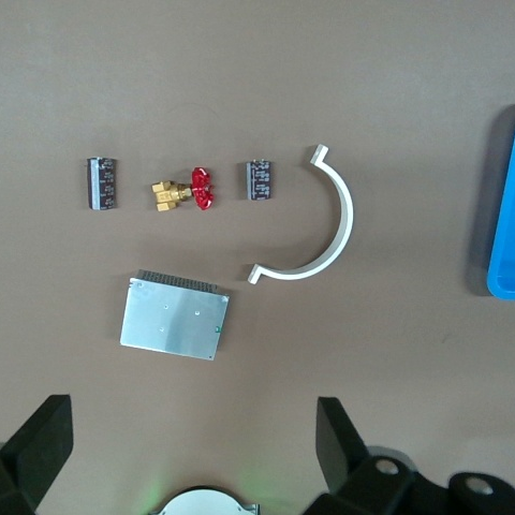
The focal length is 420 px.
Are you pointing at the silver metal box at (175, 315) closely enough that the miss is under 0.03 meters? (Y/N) N
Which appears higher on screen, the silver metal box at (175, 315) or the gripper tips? In the picture, the silver metal box at (175, 315) appears higher than the gripper tips.
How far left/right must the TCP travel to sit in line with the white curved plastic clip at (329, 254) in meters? About 0.156 meters to the right.
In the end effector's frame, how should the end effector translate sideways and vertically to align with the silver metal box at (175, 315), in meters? Go 0.049 meters to the left and 0.043 meters down.
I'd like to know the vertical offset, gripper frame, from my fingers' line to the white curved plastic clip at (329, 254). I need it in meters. You need 0.038 meters up.
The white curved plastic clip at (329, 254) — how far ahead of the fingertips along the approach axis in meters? Approx. 0.395 meters.
